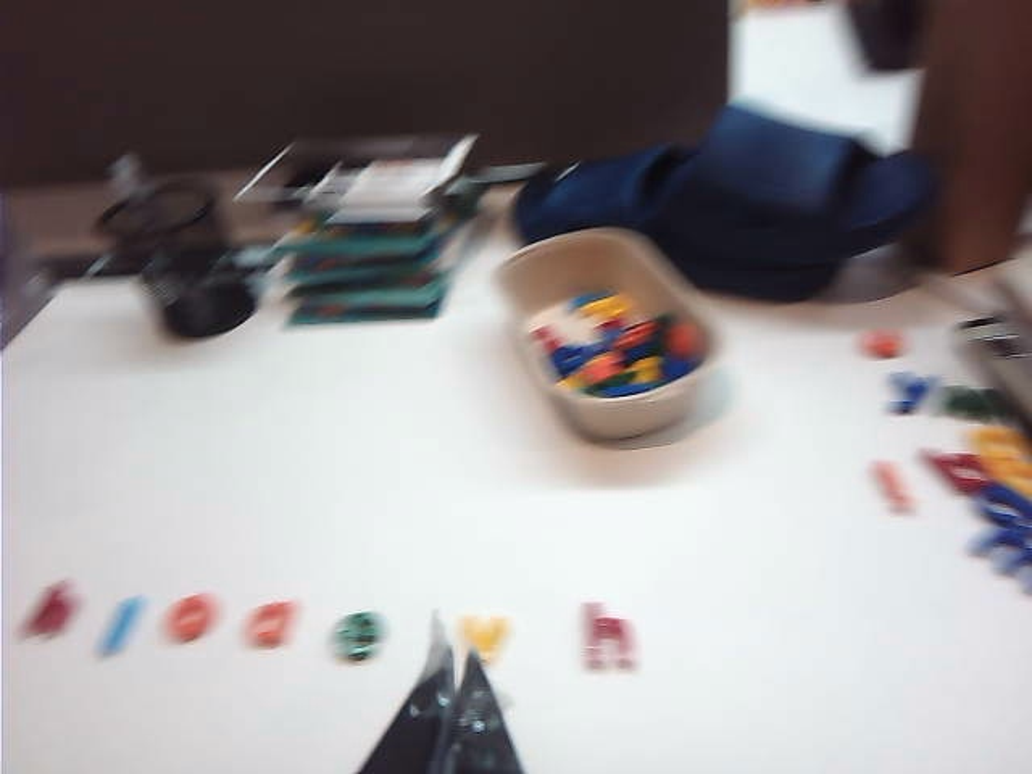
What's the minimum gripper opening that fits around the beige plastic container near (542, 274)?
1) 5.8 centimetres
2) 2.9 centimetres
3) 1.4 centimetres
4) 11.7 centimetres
4)
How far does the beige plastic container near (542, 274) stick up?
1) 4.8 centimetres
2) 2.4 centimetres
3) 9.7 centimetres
1)
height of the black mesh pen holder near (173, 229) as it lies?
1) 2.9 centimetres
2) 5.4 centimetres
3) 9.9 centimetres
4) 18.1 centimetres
3)
